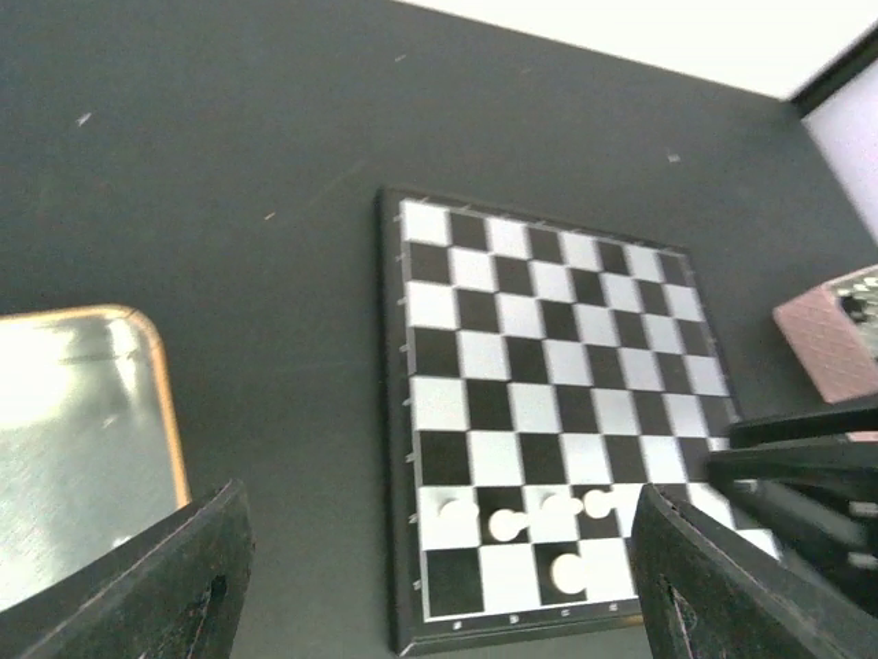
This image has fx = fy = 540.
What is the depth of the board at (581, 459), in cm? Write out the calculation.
True size ~ 27.8 cm
Edge pixels: (573, 226), (587, 629)
Apparent size = sqrt((587 - 573)**2 + (629 - 226)**2) = 403 px
Depth = focal length * true size / apparent size = 540 * 27.8 / 403 = 37.3 cm
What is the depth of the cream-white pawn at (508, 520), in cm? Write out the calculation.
True size ~ 1.9 cm
Edge pixels: (493, 536), (517, 512)
Apparent size = sqrt((517 - 493)**2 + (536 - 512)**2) = 34 px
Depth = focal length * true size / apparent size = 540 * 1.9 / 34 = 30.2 cm
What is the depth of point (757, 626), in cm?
5.9
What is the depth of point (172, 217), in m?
0.316
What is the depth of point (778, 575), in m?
0.062
